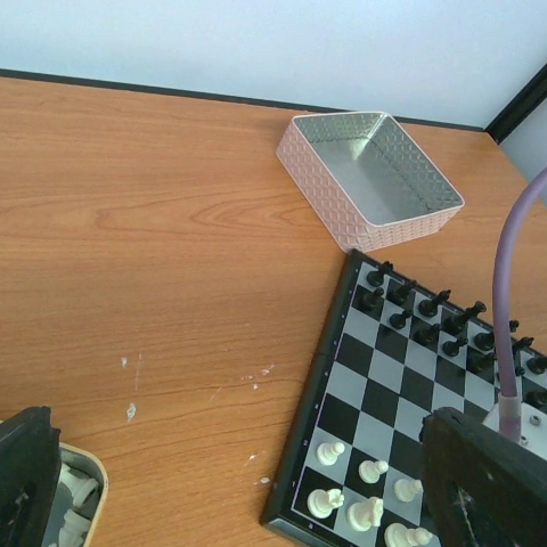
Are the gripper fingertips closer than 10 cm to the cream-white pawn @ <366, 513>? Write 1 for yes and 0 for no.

0

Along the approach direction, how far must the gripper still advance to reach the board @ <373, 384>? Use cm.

The approach depth from the fingertips to the board @ <373, 384> is about 23.6 cm.

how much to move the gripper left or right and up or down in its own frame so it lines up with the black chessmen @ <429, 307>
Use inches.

To line the gripper up with the black chessmen @ <429, 307> in its own frame, it should move 7.5 in right and 5.7 in down.

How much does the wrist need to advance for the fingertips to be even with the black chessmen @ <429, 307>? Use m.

Depth-wise, along the approach, the black chessmen @ <429, 307> lies in front of the fingers by 0.321 m.

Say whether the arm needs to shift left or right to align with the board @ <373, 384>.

To line up with the board @ <373, 384>, the gripper must shift right.

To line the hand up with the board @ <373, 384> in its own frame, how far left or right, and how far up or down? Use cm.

The sideways and vertical offset from the gripper's axis to the board @ <373, 384> is 11.4 cm right and 17.3 cm down.

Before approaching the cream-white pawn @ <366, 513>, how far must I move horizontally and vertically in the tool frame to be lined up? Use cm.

The alignment correction needed for the cream-white pawn @ <366, 513> in the gripper's own frame is 8.6 cm right and 19.9 cm down.

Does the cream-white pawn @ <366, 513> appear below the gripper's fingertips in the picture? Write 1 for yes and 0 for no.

1.

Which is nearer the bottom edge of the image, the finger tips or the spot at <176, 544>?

The spot at <176, 544> is nearer the bottom of the image than the finger tips.

